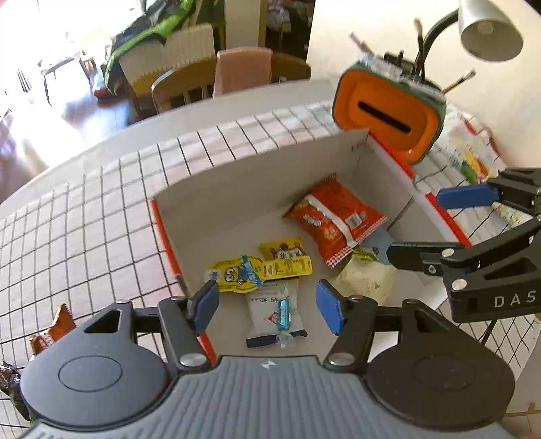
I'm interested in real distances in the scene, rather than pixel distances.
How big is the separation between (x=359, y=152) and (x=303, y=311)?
0.221 metres

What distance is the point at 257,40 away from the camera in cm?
169.1

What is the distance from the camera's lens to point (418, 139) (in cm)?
34.5

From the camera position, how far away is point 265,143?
0.418 meters

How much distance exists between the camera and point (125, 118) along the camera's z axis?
169.9 centimetres

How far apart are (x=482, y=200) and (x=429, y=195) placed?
0.346 feet

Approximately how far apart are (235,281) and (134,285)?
134 millimetres

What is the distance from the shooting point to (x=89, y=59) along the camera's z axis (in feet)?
7.050

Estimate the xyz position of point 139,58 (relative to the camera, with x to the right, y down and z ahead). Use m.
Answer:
(-0.843, -1.096, 1.233)

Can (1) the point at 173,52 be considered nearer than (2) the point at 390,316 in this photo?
No

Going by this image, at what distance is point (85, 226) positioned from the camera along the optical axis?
31.5cm

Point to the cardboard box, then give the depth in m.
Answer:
[257, 169], 0.268 m

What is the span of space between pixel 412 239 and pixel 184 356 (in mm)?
313

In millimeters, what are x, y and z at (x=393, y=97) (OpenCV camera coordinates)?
(196, -200, 323)

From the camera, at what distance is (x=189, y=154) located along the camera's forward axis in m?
0.396

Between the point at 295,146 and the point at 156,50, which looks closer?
the point at 295,146

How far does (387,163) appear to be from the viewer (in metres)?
0.285

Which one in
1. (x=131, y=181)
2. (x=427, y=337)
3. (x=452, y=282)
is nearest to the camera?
(x=427, y=337)
